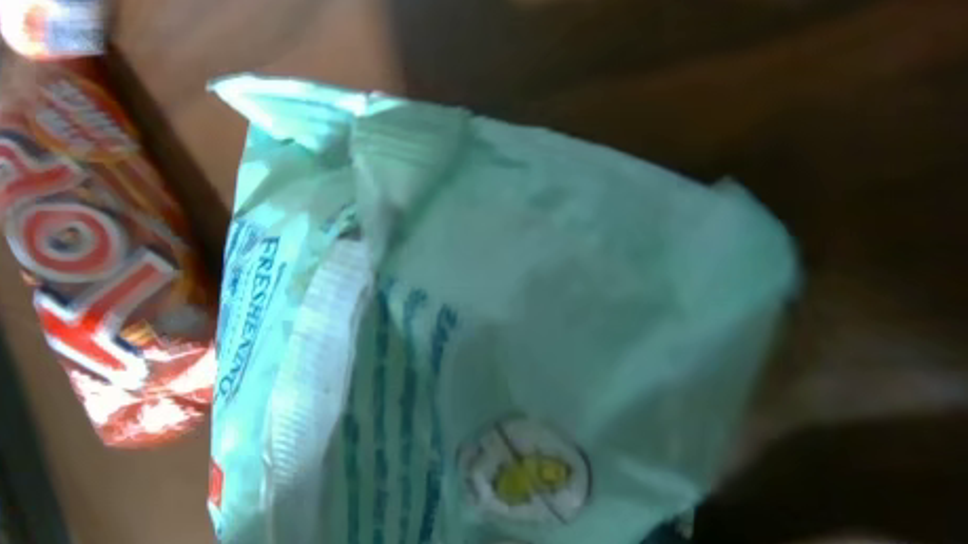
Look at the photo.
Operator: open gripper how much for the orange-red chocolate snack wrapper, in cm? Answer in JSON.
Robot: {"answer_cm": 4.0}
Operator: How far is the orange-red chocolate snack wrapper at (91, 220) from the snack packet at (505, 296), in cm? Answer in JSON.
Robot: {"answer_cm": 13.7}
Operator: Identify the one closer to the camera: the orange-red chocolate snack wrapper or the snack packet at (505, 296). Answer in JSON.
Robot: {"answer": "snack packet"}
